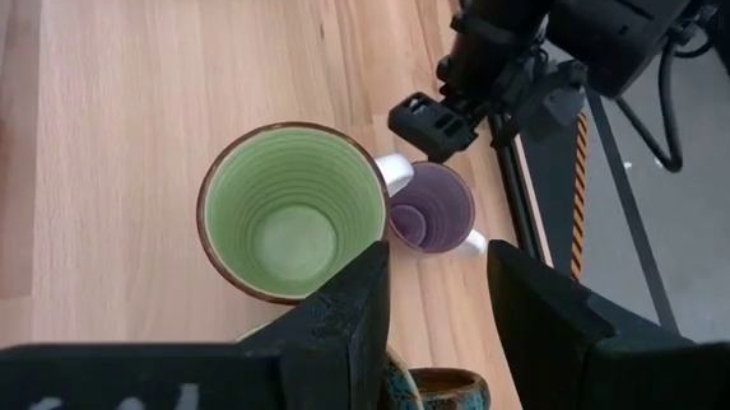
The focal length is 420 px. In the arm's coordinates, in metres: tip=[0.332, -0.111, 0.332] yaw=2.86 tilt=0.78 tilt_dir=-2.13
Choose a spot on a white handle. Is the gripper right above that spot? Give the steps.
White handle: pixel (395, 167)
Where the gripper would land: (343, 317)
Offset right in the image ≈ 0.019 m
Offset up in the image ≈ 0.088 m
Image right, in the arm's axes = (cos(yaw), sin(yaw)) = (cos(2.86), sin(2.86)) = (-0.961, 0.278)
Image up, in the arm's axes = (-sin(yaw), cos(yaw)) = (-0.278, -0.961)
Move = offset right × image right + offset up × image up = 0.019 × (-0.961, 0.278) + 0.088 × (-0.278, -0.961) = (-0.043, -0.079) m
New position = tip + move = (0.332, -0.111) + (-0.043, -0.079) = (0.289, -0.190) m
Length of the move = √((-0.043)² + (-0.079)²) = 0.090 m
Lined up (within 0.02 m)? 0.090 ≥ 0.02, so no
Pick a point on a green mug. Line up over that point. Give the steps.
Green mug: pixel (296, 192)
Where the gripper would land: (343, 317)
Offset right in the image ≈ -0.040 m
Offset up in the image ≈ 0.067 m
Image right, in the arm's axes = (cos(yaw), sin(yaw)) = (cos(2.86), sin(2.86)) = (-0.961, 0.278)
Image up, in the arm's axes = (-sin(yaw), cos(yaw)) = (-0.278, -0.961)
Move = offset right × image right + offset up × image up = -0.040 × (-0.961, 0.278) + 0.067 × (-0.278, -0.961) = (0.020, -0.076) m
New position = tip + move = (0.332, -0.111) + (0.020, -0.076) = (0.352, -0.187) m
Length of the move = √(0.020² + (-0.076)²) = 0.079 m
Lined up before moving (within 0.02 m)? 0.079 ≥ 0.02, so no
